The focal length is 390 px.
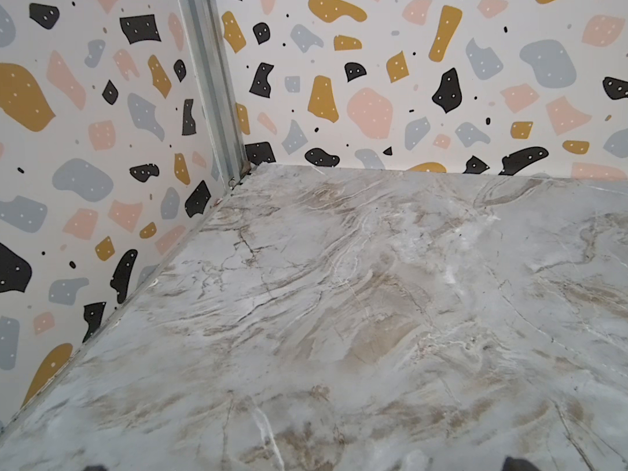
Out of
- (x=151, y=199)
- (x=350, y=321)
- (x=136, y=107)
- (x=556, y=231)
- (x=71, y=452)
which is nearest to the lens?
(x=71, y=452)

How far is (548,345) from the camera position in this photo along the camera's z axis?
0.854 feet

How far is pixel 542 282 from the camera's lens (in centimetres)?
31.1

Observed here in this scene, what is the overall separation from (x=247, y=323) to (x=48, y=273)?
18.1cm

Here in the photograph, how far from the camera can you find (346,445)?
216mm

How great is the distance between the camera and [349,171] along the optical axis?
1.661ft

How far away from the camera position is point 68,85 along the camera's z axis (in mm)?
339

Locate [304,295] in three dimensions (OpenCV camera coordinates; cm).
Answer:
(-0.8, 4.9, 32.4)

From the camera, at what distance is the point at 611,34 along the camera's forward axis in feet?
1.300

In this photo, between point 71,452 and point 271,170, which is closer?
point 71,452

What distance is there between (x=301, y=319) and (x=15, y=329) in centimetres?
23.1

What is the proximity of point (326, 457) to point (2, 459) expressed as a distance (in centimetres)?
20.0

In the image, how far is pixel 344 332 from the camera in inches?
11.26

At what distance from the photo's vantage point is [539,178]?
476 mm

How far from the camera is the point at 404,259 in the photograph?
1.155ft

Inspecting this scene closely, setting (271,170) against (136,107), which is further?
(271,170)

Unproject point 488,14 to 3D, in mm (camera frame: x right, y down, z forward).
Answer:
(175, -206, 412)

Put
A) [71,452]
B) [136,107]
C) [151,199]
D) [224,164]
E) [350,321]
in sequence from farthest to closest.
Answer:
1. [224,164]
2. [151,199]
3. [136,107]
4. [350,321]
5. [71,452]

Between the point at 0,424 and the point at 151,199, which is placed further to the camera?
the point at 151,199

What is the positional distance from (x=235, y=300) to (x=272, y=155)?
0.920 feet

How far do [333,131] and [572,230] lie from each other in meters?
0.290

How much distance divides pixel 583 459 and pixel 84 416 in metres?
0.298

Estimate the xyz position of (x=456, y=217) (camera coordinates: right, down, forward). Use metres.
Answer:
(0.144, -0.014, 0.398)
